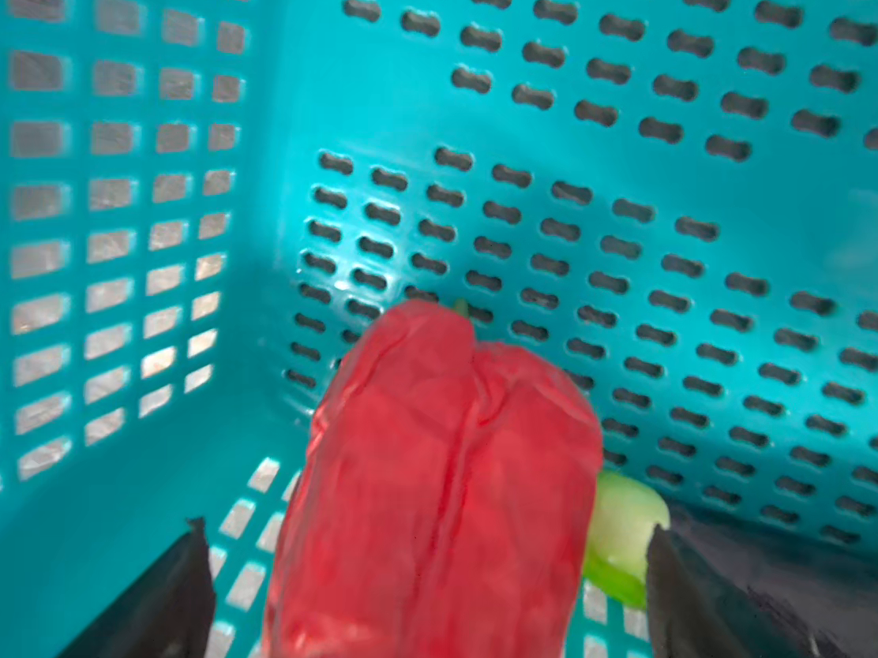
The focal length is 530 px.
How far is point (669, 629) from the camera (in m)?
0.085
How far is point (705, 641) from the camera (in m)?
0.075
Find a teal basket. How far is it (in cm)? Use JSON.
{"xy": [121, 87], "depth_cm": 10.2}
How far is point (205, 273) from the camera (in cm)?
13.8
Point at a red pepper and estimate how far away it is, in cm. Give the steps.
Pixel: (426, 577)
Edge pixels: (289, 503), (579, 578)
Size in the image = √((579 - 289)² + (578 - 503)²) = 300 px
True size ≈ 5.2 cm
Depth = focal length × true size / size in the image = 530 × 5.2 / 300 = 9.2 cm
